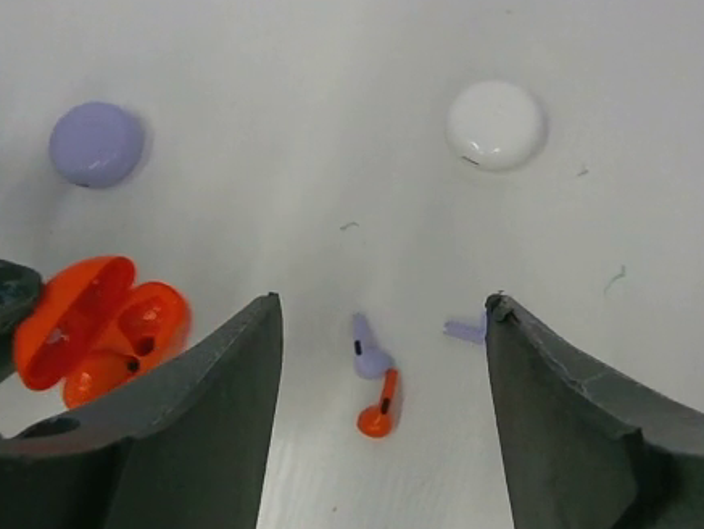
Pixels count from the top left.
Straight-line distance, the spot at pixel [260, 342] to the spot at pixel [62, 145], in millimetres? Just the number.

276

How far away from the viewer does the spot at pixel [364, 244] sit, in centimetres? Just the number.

32.4

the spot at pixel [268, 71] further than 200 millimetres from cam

yes

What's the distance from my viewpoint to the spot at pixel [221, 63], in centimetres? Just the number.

36.9

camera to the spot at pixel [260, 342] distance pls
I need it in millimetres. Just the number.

123

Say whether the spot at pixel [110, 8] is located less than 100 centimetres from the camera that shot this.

yes

